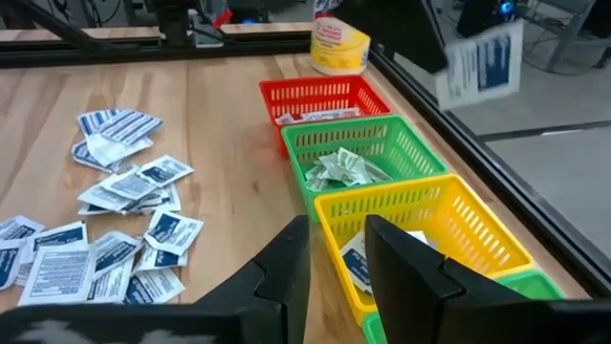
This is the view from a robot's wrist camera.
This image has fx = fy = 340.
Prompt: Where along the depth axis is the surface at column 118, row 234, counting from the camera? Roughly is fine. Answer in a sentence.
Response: From the viewpoint of this photo, the surface at column 118, row 234 is 0.33 metres away.

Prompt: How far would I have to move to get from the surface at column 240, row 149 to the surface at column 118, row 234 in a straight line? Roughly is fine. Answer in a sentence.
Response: The distance from the surface at column 240, row 149 to the surface at column 118, row 234 is 0.18 metres.

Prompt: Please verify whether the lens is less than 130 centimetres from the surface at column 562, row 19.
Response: No

